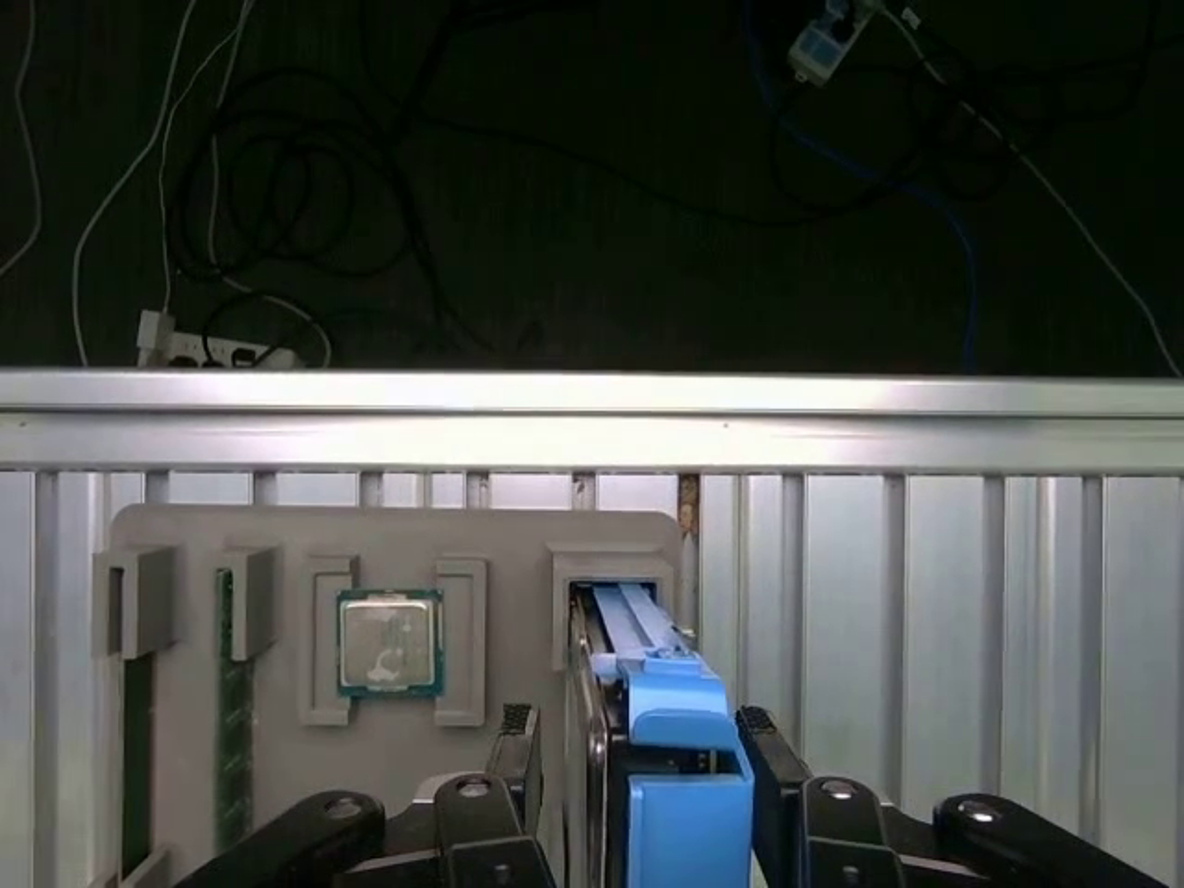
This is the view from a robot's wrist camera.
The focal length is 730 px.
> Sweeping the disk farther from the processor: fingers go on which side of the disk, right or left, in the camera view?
left
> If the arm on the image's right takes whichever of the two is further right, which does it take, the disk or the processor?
the disk
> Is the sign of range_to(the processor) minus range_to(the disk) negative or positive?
positive
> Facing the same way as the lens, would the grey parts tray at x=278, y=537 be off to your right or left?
left
